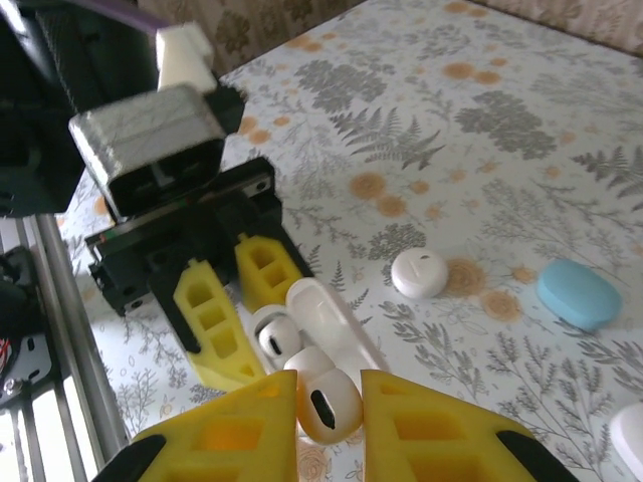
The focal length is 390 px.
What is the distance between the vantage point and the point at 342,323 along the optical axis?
0.150 meters

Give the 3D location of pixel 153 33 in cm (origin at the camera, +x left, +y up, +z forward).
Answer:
(6.4, 7.8, 14.6)

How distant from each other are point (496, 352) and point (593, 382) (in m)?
0.068

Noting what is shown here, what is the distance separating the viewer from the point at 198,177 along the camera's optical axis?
0.153m

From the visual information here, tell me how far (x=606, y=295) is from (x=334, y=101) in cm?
39.5

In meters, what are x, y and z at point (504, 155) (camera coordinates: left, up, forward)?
(-0.200, 0.095, 0.432)

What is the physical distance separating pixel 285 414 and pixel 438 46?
0.626 metres

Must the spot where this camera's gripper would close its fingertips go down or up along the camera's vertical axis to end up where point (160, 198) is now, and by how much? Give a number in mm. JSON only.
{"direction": "up", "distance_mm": 52}

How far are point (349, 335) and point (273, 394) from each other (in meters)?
0.071

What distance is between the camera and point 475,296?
34.2 cm

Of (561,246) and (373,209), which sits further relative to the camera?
(373,209)

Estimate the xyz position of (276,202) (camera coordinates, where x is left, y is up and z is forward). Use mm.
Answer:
(27, 21, 219)

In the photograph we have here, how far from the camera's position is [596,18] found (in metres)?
0.519

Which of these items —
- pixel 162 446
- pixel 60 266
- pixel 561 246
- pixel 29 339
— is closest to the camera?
pixel 162 446

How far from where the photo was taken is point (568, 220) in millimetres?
370

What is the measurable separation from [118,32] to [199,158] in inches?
3.68

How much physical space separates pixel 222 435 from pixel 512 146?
17.93 inches

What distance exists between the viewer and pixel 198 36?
14.9 cm

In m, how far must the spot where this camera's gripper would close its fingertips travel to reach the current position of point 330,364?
0.006

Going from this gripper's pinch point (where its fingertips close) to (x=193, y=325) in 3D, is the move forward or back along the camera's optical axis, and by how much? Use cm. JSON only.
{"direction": "forward", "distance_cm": 6.6}

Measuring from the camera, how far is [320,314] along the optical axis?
0.154m

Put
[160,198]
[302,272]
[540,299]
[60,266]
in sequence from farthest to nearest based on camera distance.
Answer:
[60,266] > [540,299] > [302,272] > [160,198]

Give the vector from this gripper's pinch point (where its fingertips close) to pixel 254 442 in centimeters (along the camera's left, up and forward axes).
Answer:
(1.4, -0.2, -2.1)

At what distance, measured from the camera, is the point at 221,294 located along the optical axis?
0.550ft

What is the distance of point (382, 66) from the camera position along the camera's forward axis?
0.574 m

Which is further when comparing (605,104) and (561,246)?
(605,104)

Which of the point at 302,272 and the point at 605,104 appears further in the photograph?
the point at 605,104
